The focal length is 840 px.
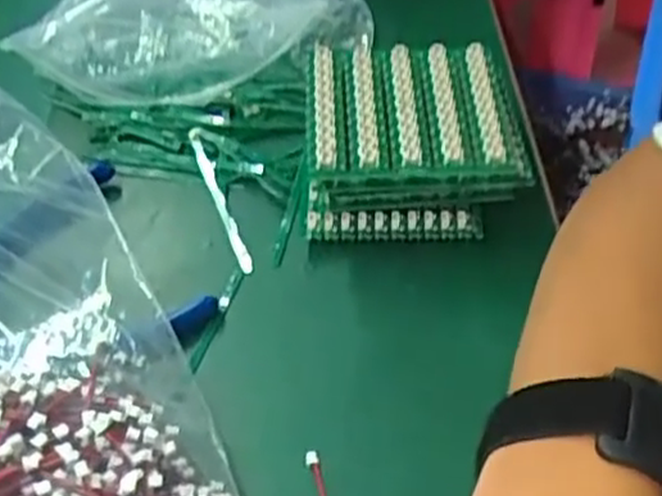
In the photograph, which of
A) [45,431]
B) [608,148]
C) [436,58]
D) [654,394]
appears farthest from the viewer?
[608,148]

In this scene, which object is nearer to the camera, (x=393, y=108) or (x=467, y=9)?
(x=393, y=108)

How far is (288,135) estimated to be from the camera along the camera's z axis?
435 mm

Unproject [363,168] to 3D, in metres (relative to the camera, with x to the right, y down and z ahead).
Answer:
(0.014, -0.034, 0.357)

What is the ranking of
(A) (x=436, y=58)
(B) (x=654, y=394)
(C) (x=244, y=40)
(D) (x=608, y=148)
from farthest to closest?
(D) (x=608, y=148), (C) (x=244, y=40), (A) (x=436, y=58), (B) (x=654, y=394)

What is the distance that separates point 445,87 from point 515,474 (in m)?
0.202

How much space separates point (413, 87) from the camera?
1.258 feet

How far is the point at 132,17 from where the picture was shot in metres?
0.456

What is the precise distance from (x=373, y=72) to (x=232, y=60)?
101mm

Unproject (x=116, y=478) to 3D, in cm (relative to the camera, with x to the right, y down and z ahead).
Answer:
(-7.0, 7.5, 28.5)

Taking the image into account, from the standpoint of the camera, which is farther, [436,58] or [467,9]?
[467,9]

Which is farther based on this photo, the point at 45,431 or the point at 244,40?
the point at 244,40

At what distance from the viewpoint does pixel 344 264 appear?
0.380 meters

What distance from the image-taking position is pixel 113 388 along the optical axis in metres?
0.340

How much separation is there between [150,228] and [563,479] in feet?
0.790

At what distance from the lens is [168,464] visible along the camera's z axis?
0.303 meters

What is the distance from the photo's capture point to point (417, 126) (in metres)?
0.367

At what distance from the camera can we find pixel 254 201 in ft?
1.344

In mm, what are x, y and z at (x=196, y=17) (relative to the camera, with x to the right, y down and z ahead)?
(-74, -128, 476)

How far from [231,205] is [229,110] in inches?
2.24

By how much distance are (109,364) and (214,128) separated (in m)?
0.144

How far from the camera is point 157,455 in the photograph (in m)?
0.297

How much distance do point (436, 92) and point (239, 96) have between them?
11.1 cm
